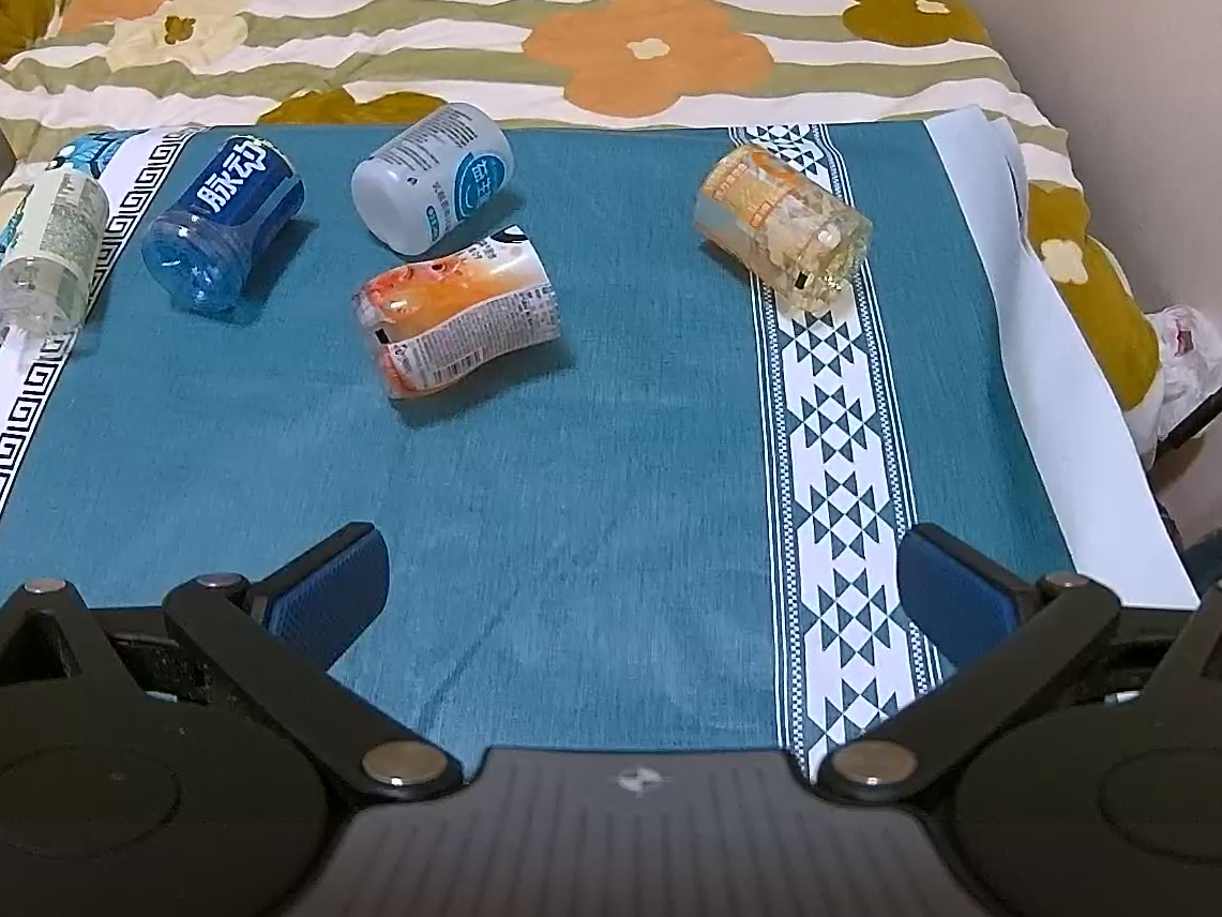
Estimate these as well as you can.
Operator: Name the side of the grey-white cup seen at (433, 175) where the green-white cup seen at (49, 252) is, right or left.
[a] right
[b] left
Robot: b
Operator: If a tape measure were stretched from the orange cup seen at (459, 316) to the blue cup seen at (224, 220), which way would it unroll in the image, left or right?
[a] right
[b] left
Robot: b
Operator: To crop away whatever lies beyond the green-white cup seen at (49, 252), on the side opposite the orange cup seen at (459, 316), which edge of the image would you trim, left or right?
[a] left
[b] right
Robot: a
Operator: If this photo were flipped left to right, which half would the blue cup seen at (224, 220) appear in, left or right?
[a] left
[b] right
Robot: b
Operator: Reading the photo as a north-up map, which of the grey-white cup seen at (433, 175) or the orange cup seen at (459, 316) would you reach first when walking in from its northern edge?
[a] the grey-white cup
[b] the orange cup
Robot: a
